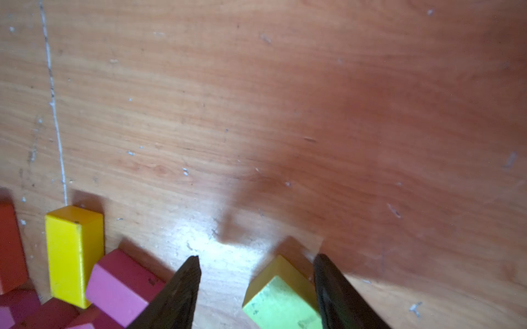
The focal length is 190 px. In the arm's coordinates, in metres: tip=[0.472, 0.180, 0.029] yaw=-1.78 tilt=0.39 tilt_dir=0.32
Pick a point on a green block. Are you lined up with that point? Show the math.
Green block: at (281, 302)
Spot straight below the gripper: (263, 254)
Error right in the picture ≈ 0.011 m
Error up in the picture ≈ -0.013 m
Picture right, in the arm's axes = (cos(yaw), sin(yaw)) = (cos(-1.78), sin(-1.78)) = (-0.208, -0.978)
Picture up, in the arm's axes = (-sin(yaw), cos(yaw)) = (0.978, -0.208)
Move = error right × picture right + error up × picture up = 0.011 × (-0.208, -0.978) + (-0.013) × (0.978, -0.208) = (-0.015, -0.008) m
New position = tip + move = (0.472, 0.180) + (-0.015, -0.008) = (0.457, 0.172) m
Distance to move = √((-0.015)² + (-0.008)²) = 0.017 m
Lined up (within 0.02 m)? 0.017 < 0.02, so yes
